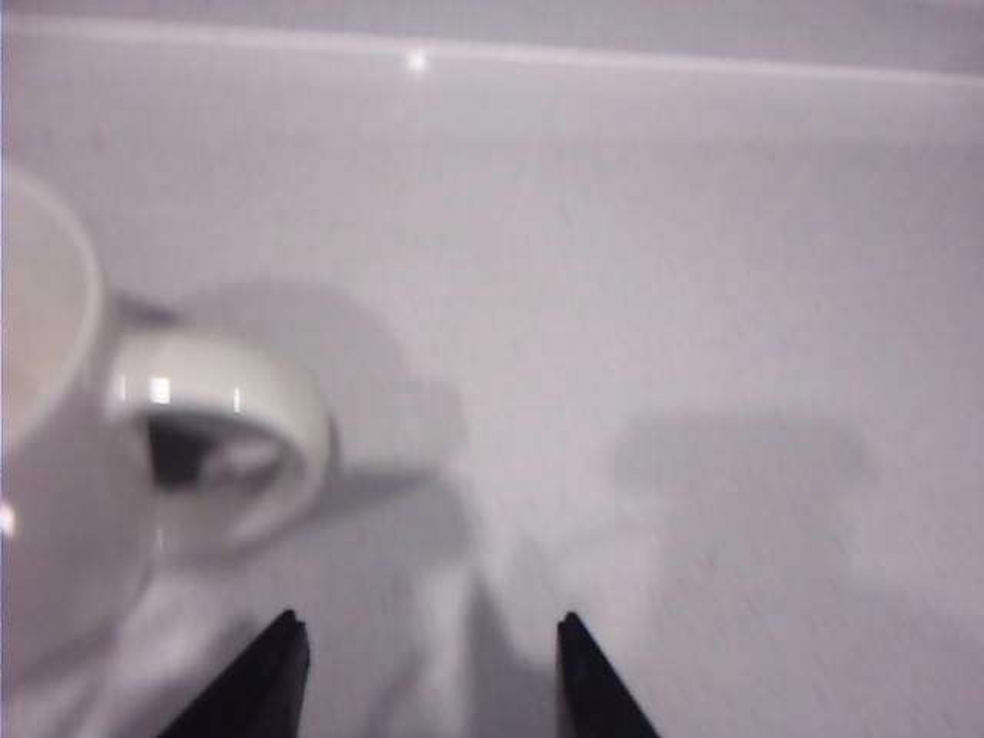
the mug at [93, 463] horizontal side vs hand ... Left
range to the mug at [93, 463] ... 0.12 metres
